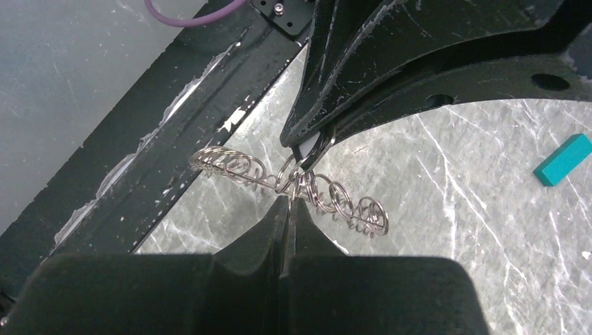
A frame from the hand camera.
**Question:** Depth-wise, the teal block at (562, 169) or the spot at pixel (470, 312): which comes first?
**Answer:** spot at pixel (470, 312)

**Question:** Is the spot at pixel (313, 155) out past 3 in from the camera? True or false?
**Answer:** True.

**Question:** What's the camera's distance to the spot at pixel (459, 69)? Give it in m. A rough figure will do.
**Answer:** 0.08

